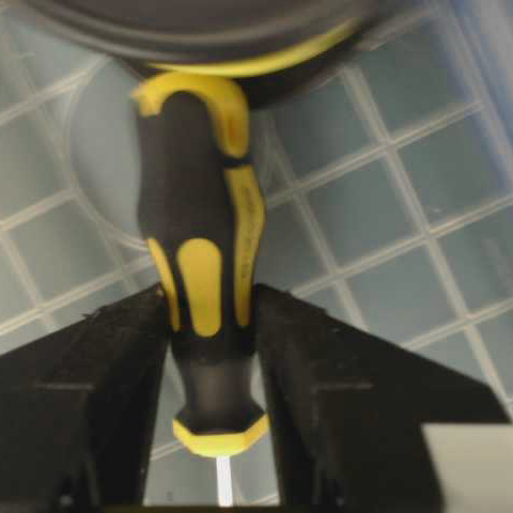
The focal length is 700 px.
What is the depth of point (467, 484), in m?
0.08
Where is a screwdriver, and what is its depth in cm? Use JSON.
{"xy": [201, 205], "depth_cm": 12.7}
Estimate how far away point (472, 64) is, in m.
0.17
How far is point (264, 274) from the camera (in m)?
0.19
